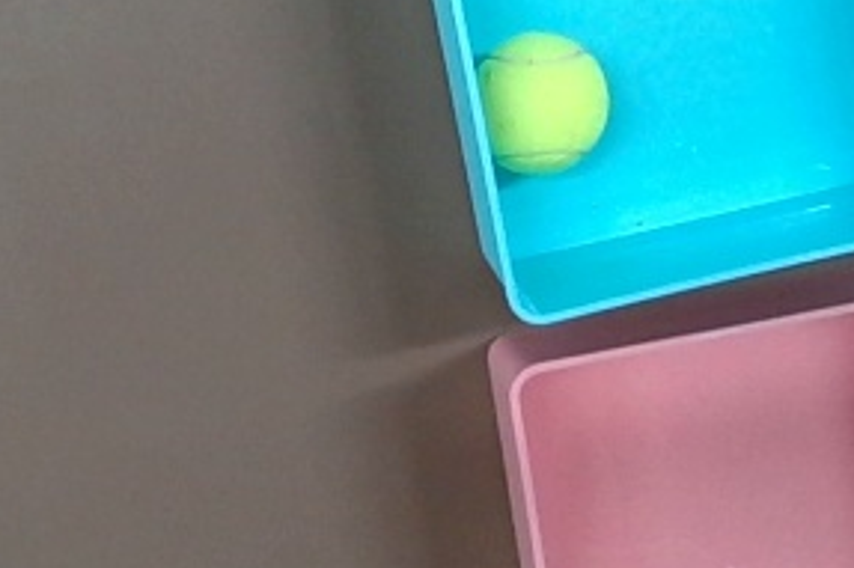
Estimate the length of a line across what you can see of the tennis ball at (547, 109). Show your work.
Actual span ~ 6.5 cm
Edge pixels: (534, 35), (558, 169)
Span in the image = sqrt((558 - 534)**2 + (169 - 35)**2) = 136 px
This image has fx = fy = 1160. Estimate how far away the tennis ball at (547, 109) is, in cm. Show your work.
Distance from the camera = focal length * actual span / span in the image = 1160 * 6.5 / 136 = 55.4 cm
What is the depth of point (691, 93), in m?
0.582
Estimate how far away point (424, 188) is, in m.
0.582
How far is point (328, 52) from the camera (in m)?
0.570
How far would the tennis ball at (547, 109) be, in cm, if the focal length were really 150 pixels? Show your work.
Distance from the camera = focal length * actual span / span in the image = 150 * 6.5 / 136 = 7.2 cm
